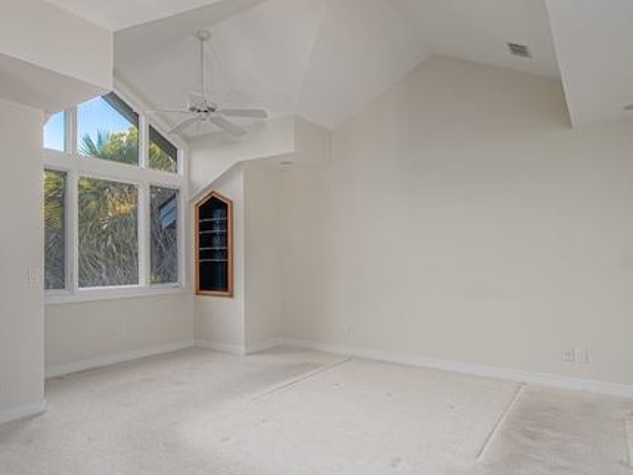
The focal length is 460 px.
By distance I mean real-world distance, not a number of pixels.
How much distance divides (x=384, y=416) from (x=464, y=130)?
3263mm

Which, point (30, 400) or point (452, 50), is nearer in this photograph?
point (30, 400)

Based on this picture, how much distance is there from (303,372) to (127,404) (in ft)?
6.36

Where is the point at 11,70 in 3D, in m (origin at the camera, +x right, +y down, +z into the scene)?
(-1.98, -1.08, 2.95)

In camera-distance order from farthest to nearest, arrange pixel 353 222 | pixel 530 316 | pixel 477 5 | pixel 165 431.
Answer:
pixel 353 222 > pixel 530 316 > pixel 477 5 > pixel 165 431

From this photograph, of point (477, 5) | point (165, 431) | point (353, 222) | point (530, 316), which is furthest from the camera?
point (353, 222)

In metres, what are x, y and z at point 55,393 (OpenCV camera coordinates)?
(-2.47, 1.47, 4.17)

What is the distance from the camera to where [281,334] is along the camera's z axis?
6655 millimetres

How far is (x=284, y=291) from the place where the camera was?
6659 mm

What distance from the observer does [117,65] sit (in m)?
4.82

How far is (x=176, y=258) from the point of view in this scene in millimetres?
6418

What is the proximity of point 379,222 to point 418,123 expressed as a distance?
1.24 meters

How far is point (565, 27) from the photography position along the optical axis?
8.83 feet

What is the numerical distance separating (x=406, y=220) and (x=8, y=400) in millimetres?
4401

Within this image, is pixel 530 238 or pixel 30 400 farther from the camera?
pixel 530 238

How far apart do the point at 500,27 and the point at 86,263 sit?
4888 millimetres

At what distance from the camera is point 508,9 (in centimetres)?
384

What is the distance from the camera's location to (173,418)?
3578 millimetres

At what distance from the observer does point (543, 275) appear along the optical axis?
484cm

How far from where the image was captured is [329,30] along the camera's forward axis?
15.3ft

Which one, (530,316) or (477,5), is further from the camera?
(530,316)

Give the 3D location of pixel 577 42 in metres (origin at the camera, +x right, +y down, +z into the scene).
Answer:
(1.51, -1.13, 2.86)

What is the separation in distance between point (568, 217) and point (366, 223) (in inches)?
87.1
